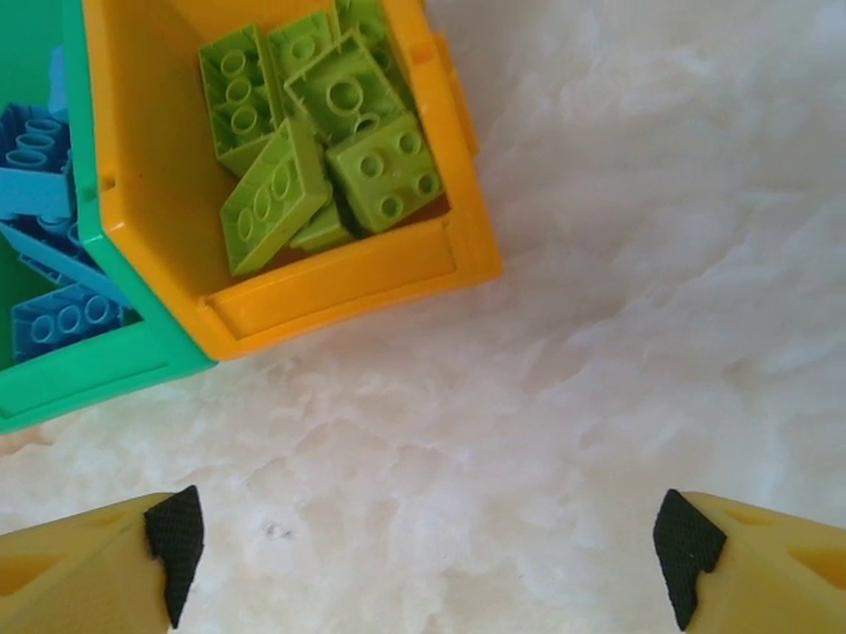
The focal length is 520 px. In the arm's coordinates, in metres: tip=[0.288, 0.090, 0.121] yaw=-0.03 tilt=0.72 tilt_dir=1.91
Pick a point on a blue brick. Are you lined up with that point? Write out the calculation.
Blue brick: at (60, 254)
Going straight down, the gripper lands at: (513, 474)
Offset right in the picture ≈ -0.172 m
Offset up in the picture ≈ 0.086 m
Picture right, in the arm's axes = (cos(yaw), sin(yaw)) = (cos(-0.03), sin(-0.03)) = (1.000, -0.030)
Picture up, in the arm's axes = (-sin(yaw), cos(yaw)) = (0.030, 1.000)
Move = offset right × picture right + offset up × picture up = -0.172 × (1.000, -0.030) + 0.086 × (0.030, 1.000) = (-0.169, 0.091) m
Goal = tip + move = (0.288, 0.090) + (-0.169, 0.091) = (0.119, 0.181) m
Distance to move = √((-0.169)² + 0.091²) = 0.192 m
Lined up (within 0.02 m)? 0.192 ≥ 0.02, so no
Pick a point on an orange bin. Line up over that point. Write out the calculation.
Orange bin: at (165, 188)
Going straight down, the gripper lands at: (513, 474)
Offset right in the picture ≈ -0.115 m
Offset up in the picture ≈ 0.105 m
Picture right, in the arm's axes = (cos(yaw), sin(yaw)) = (cos(-0.03), sin(-0.03)) = (1.000, -0.030)
Picture up, in the arm's axes = (-sin(yaw), cos(yaw)) = (0.030, 1.000)
Move = offset right × picture right + offset up × picture up = -0.115 × (1.000, -0.030) + 0.105 × (0.030, 1.000) = (-0.112, 0.108) m
Goal = tip + move = (0.288, 0.090) + (-0.112, 0.108) = (0.176, 0.198) m
Distance to move = √((-0.112)² + 0.108²) = 0.156 m
Already lined up (within 0.02 m)? 0.156 ≥ 0.02, so no
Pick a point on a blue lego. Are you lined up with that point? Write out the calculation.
Blue lego: at (36, 165)
Going straight down, the gripper lands at: (513, 474)
Offset right in the picture ≈ -0.172 m
Offset up in the picture ≈ 0.118 m
Picture right, in the arm's axes = (cos(yaw), sin(yaw)) = (cos(-0.03), sin(-0.03)) = (1.000, -0.030)
Picture up, in the arm's axes = (-sin(yaw), cos(yaw)) = (0.030, 1.000)
Move = offset right × picture right + offset up × picture up = -0.172 × (1.000, -0.030) + 0.118 × (0.030, 1.000) = (-0.168, 0.123) m
Goal = tip + move = (0.288, 0.090) + (-0.168, 0.123) = (0.120, 0.213) m
Distance to move = √((-0.168)² + 0.123²) = 0.208 m
Lined up (within 0.02 m)? 0.208 ≥ 0.02, so no
